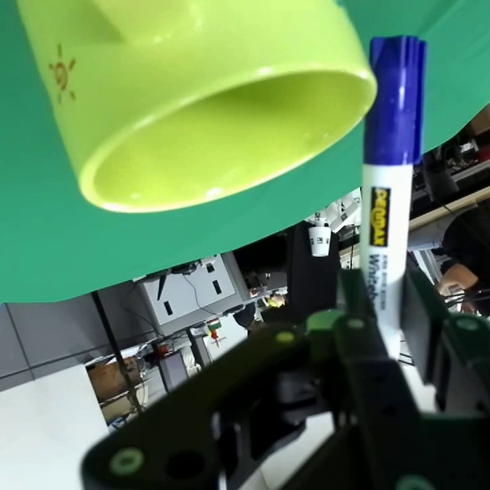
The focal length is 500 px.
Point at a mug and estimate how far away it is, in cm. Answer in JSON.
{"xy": [184, 88], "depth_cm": 10.0}
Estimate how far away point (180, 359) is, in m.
3.736
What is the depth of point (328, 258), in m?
2.026
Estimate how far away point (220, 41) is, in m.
0.101
